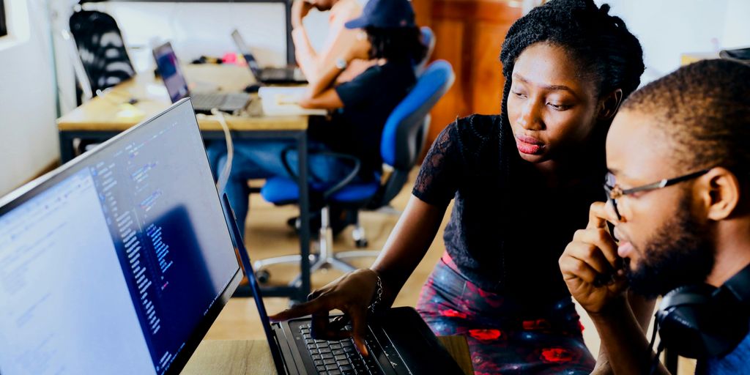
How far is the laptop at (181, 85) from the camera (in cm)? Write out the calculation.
Edges: (153, 48), (244, 109)
Actual size ≈ 41.3 cm
Size in pixels = √((244 - 153)² + (109 - 48)²) = 110 px
Focal length ≈ 690 px
Distance from the camera = focal length · actual size / size in pixels = 690 · 41.3 / 110 = 259.1 cm
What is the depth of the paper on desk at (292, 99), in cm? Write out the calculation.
Edges: (262, 110), (326, 110)
Actual size ≈ 23.2 cm
Size in pixels = 326 - 262 = 64 px
Distance from the camera = focal length · actual size / size in pixels = 690 · 23.2 / 64 = 250.1 cm
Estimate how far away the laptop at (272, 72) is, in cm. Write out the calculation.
Edges: (230, 34), (305, 82)
Actual size ≈ 42.8 cm
Size in pixels = √((305 - 230)² + (82 - 34)²) = 89 px
Distance from the camera = focal length · actual size / size in pixels = 690 · 42.8 / 89 = 331.8 cm
